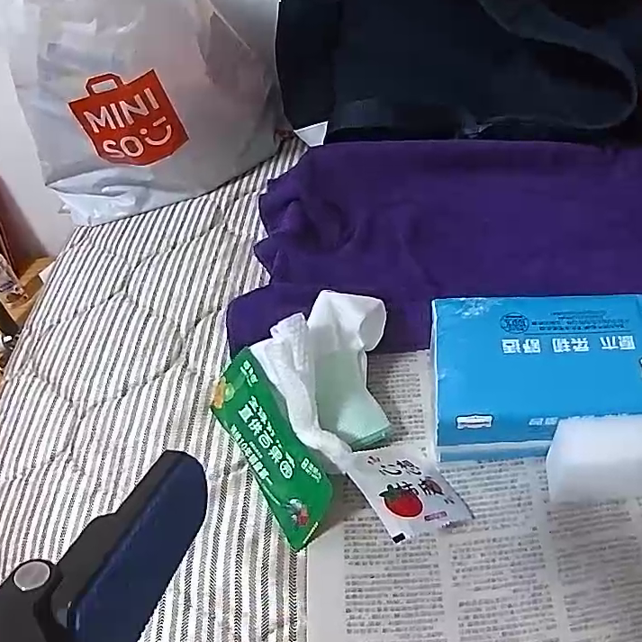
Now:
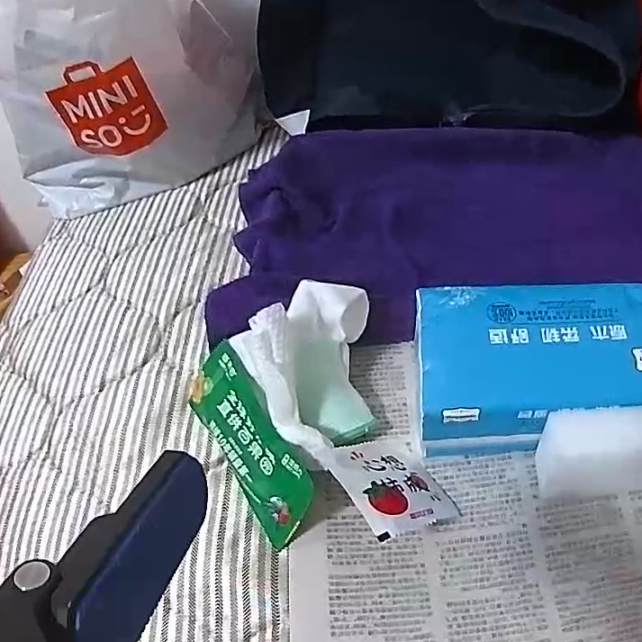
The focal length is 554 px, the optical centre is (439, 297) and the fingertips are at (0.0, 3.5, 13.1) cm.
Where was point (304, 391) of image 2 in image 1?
[323, 397]
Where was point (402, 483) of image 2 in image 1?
[417, 487]
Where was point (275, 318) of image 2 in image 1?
[296, 327]
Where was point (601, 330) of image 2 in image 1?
[611, 341]
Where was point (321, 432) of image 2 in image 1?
[339, 437]
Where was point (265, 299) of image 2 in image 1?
[285, 308]
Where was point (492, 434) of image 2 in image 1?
[505, 440]
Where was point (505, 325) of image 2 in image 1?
[518, 335]
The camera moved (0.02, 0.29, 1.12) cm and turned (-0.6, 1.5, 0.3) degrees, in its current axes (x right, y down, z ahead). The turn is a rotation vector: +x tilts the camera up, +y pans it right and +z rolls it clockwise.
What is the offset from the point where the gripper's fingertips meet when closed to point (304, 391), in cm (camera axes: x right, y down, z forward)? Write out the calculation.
In image 1: (323, 397)
Lens distortion: small
With the camera's turn undone = (323, 397) rotated by (0.6, -1.5, -0.3) degrees = (309, 392)
Parallax in x = 309 − 304 = 5 px, too small to triangulate
Depth ≈ 30.1 cm
Right of the camera ≈ -7.6 cm
Down from the camera ≈ 5.3 cm
Offset = (right, down, depth) − fingertips = (-7.6, 5.3, 30.1) − (0.0, 3.5, 13.1) = (-7.6, 1.8, 17.0) cm
Between the fingers? no
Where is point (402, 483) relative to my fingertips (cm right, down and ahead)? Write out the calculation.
In image 1: (417, 487)
Lens distortion: small
With the camera's turn undone = (417, 487) rotated by (0.6, -1.5, -0.3) degrees = (404, 481)
Parallax in x = 404 − 402 = 2 px, too small to triangulate
Depth ≈ 27.9 cm
Right of the camera ≈ -1.9 cm
Down from the camera ≈ 9.8 cm
Offset = (right, down, depth) − fingertips = (-1.9, 9.8, 27.9) − (0.0, 3.5, 13.1) = (-1.9, 6.3, 14.8) cm
Between the fingers? no
